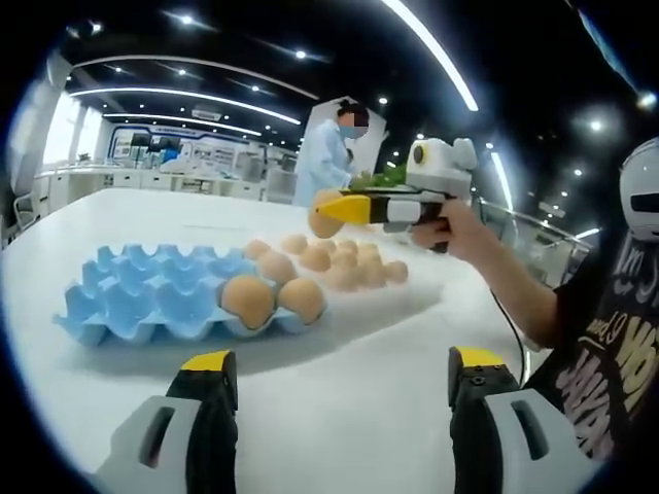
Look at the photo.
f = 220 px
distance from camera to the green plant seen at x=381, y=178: 3 feet.
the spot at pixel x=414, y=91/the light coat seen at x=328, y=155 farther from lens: The spot at pixel x=414, y=91.
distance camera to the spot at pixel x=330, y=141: 4 feet.
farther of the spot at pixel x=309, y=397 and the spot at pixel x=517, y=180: The spot at pixel x=517, y=180.
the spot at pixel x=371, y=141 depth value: 12 feet.
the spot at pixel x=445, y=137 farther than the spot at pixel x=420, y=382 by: 11 feet.
